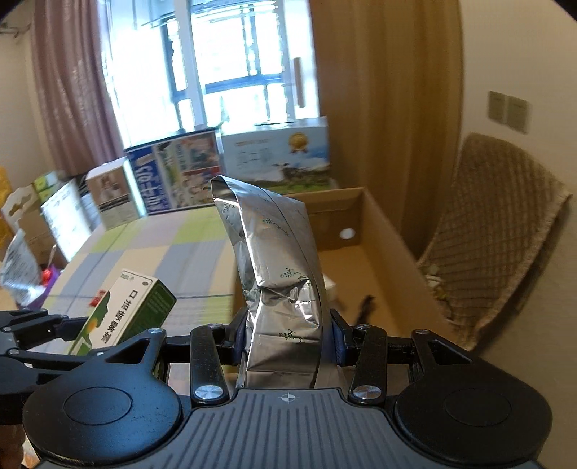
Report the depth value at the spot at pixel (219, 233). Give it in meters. 0.643 meters
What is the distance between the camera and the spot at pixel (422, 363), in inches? 2.6 inches
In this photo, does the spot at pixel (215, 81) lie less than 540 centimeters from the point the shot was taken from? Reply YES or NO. YES
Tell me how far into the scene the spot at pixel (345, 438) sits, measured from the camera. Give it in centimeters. 4.3 centimeters
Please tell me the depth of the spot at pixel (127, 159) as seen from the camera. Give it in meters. 0.649 meters
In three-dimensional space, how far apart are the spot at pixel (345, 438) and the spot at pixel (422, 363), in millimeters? 37 millimeters
